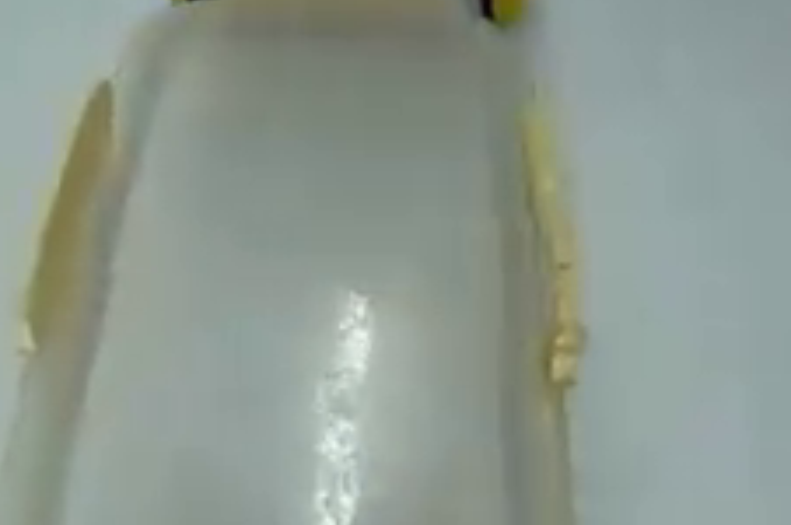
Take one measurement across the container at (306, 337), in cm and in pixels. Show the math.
Real size ≈ 11.4 cm
Edge pixels: (28, 304), (574, 336)
Apparent size = sqrt((574 - 28)^2 + (336 - 304)^2) = 547 px
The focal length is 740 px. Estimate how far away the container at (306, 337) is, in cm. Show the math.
Depth = focal length * real size / apparent size = 740 * 11.4 / 547 = 15.4 cm
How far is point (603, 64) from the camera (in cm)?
19.4
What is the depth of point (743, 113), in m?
0.186
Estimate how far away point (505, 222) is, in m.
0.166
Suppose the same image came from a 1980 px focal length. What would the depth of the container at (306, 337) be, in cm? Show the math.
Depth = focal length * real size / apparent size = 1980 * 11.4 / 547 = 41.3 cm
